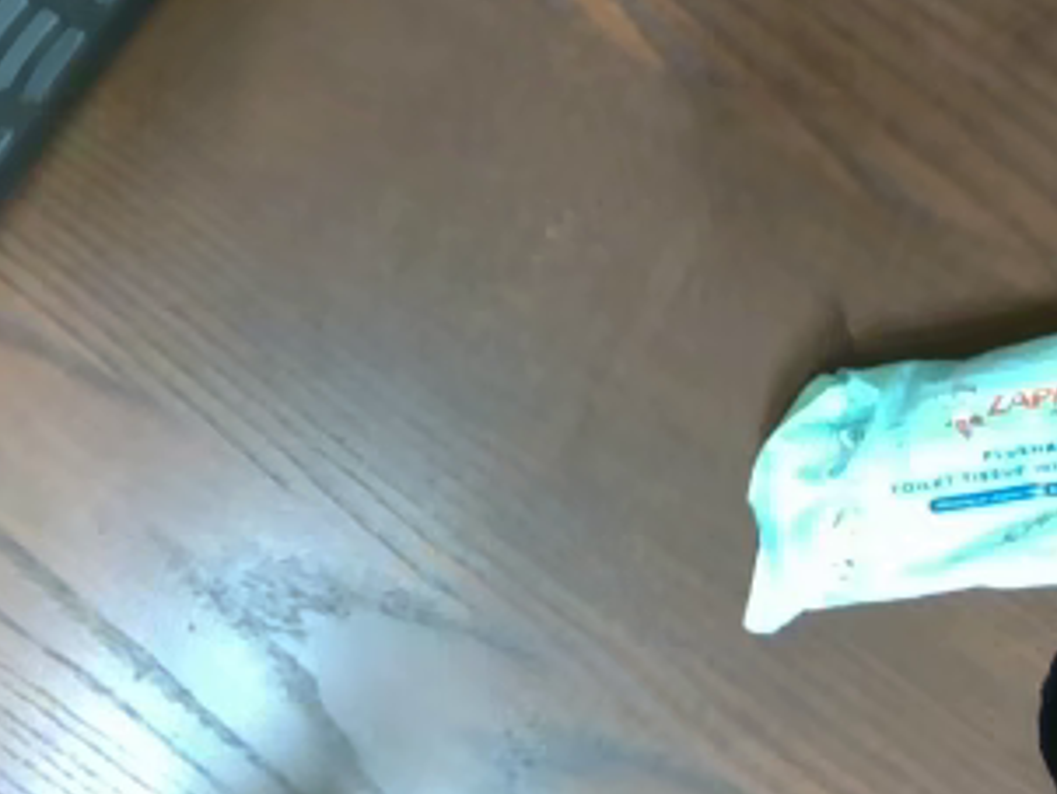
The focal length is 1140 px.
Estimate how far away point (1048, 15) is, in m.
0.367
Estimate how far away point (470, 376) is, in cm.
37.0
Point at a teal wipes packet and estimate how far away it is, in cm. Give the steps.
Pixel: (953, 473)
Endpoints: (936, 363), (962, 585)
Size in pixels = √((962 - 936)² + (585 - 363)²) = 224 px
Real size ≈ 6.6 cm
Distance from the camera = focal length × real size / size in pixels = 1140 × 6.6 / 224 = 33.6 cm
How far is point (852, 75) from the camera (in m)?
0.369
